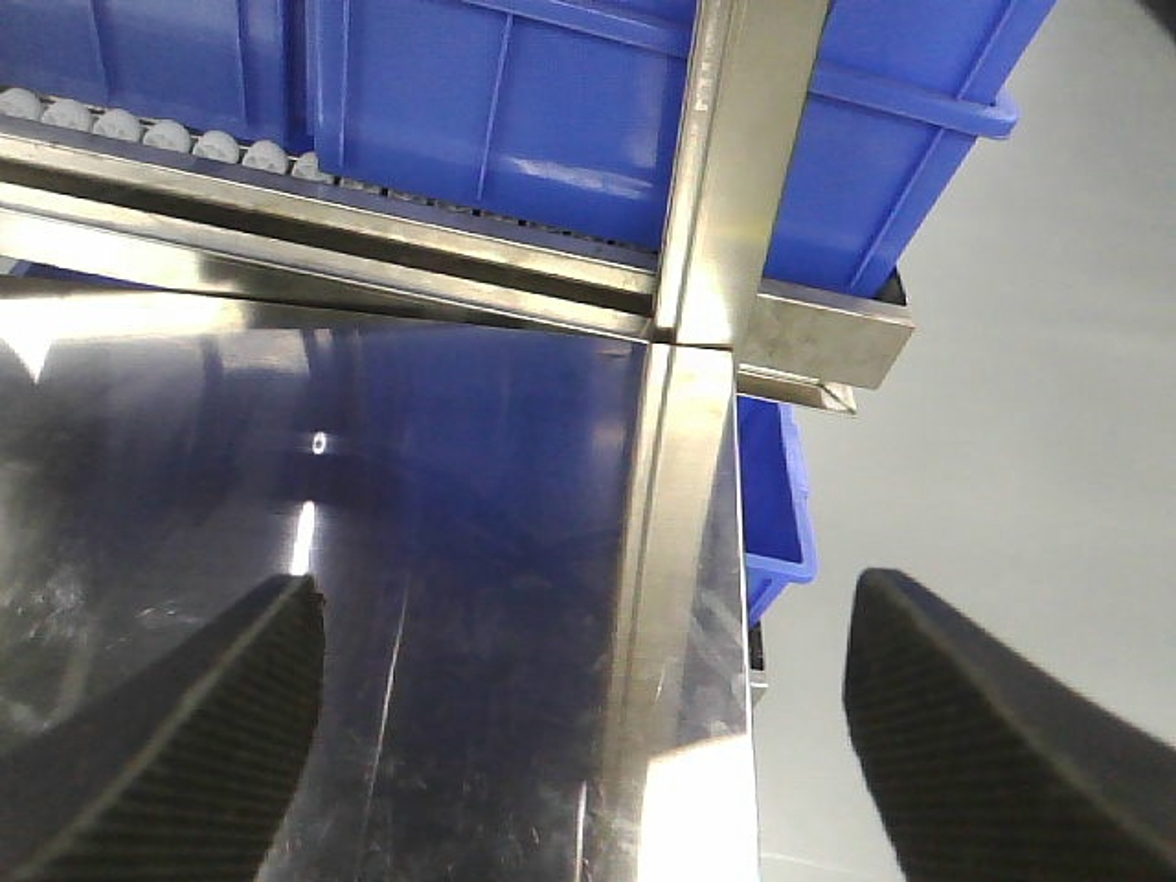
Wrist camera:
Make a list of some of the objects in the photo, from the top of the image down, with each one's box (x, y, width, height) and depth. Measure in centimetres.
blue plastic bin: [0, 0, 309, 149]; 66.5 cm
blue plastic bin: [307, 0, 748, 296]; 62.8 cm
metal roller rack: [0, 0, 913, 880]; 40.4 cm
blue plastic bin: [737, 397, 81, 226]; 99.7 cm

